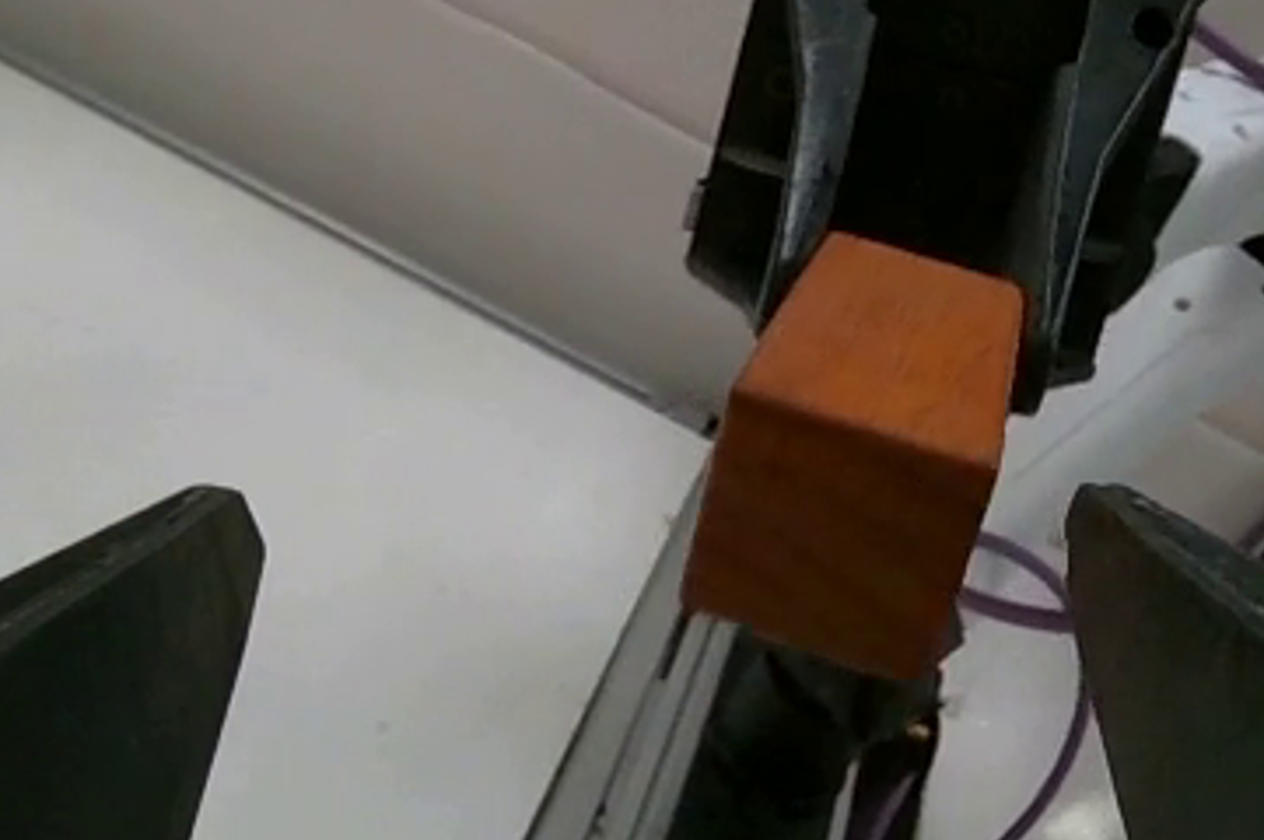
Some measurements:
Looking at the picture, what's the actual width of the orange-brown block @ <856, 456>? Use cm. Return JSON. Answer: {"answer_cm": 2.9}
Quick one: depth of the orange-brown block @ <856, 456>? Use cm. Return JSON. Answer: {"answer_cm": 14.4}
